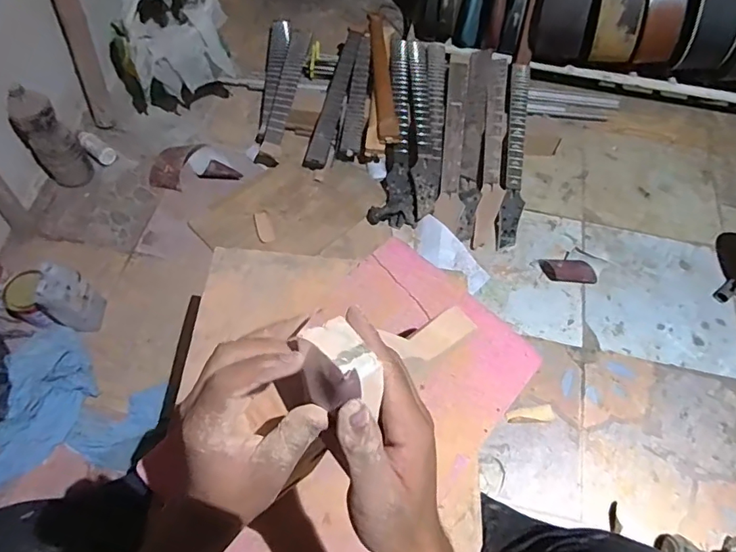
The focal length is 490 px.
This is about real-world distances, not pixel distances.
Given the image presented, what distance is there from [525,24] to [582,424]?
1174 millimetres

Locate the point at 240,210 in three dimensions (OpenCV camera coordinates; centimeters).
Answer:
(-35.5, -18.2, 137.1)

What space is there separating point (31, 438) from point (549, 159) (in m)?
1.532

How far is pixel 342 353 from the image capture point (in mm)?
286

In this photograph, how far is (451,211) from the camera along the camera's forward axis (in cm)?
135.3

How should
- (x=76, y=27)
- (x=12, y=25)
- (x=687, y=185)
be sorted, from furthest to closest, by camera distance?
(x=687, y=185) → (x=76, y=27) → (x=12, y=25)

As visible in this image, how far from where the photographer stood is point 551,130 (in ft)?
5.065

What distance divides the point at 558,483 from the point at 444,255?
603mm

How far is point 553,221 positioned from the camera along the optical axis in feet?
4.629

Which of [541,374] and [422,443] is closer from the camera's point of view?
[422,443]

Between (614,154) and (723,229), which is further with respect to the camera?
(614,154)

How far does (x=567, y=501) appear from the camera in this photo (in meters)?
1.052

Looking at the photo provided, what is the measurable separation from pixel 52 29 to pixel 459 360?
1.318m

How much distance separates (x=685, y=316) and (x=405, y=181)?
2.673ft

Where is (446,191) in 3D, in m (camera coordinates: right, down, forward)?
(0.217, -0.233, 1.363)

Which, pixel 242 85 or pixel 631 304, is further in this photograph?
pixel 242 85

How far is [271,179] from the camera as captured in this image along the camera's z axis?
1.430m

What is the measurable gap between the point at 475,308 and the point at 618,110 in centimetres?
119.7

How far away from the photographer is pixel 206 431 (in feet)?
0.954

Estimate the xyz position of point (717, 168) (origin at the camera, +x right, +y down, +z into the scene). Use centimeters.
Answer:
(108.5, -33.3, 153.0)

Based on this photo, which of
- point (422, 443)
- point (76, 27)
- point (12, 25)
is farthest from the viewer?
point (76, 27)

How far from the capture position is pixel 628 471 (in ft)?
3.541

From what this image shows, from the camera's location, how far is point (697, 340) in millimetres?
1236
